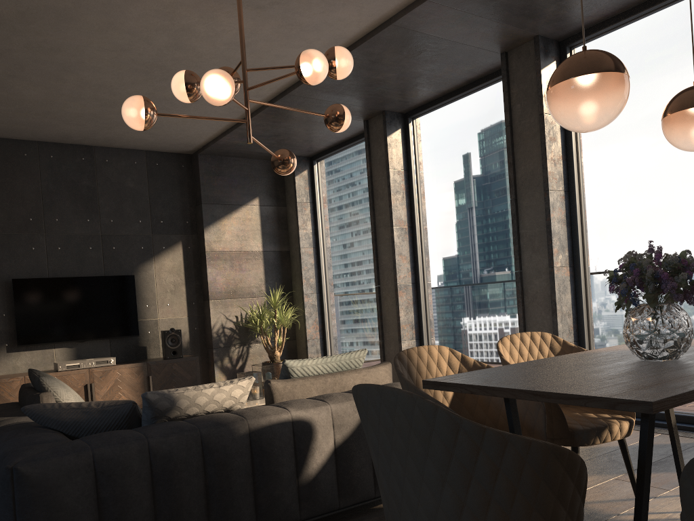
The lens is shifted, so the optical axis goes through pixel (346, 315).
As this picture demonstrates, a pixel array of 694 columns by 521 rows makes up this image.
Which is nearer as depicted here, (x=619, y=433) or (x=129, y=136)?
(x=619, y=433)

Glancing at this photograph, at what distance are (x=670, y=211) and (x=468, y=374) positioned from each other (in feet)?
9.86

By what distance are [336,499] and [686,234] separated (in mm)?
3087

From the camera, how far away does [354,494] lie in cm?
283

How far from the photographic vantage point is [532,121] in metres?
4.78

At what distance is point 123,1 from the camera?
3.81m

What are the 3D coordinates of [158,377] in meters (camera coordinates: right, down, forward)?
(-2.11, 0.70, 6.71)

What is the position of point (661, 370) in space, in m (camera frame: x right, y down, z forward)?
(0.95, 0.17, 1.80)

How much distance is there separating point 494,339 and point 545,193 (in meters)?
1.51

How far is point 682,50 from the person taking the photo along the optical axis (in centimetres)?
407

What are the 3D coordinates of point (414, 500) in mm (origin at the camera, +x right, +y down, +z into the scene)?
(161, 442, 1431)

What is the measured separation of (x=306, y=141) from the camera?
7165 millimetres

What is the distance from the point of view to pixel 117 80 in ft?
16.6

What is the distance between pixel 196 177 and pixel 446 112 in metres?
3.28

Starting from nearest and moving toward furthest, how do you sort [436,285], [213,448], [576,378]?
[576,378], [213,448], [436,285]

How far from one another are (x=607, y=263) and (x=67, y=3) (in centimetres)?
418

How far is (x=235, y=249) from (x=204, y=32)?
355 centimetres

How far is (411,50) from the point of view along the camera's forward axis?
15.6 ft

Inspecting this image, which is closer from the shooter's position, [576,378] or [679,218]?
[576,378]

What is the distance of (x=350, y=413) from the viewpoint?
9.31 feet

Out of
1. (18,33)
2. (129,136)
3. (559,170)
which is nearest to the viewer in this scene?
(18,33)

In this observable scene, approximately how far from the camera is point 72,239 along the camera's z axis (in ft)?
22.0

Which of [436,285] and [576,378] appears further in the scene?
[436,285]
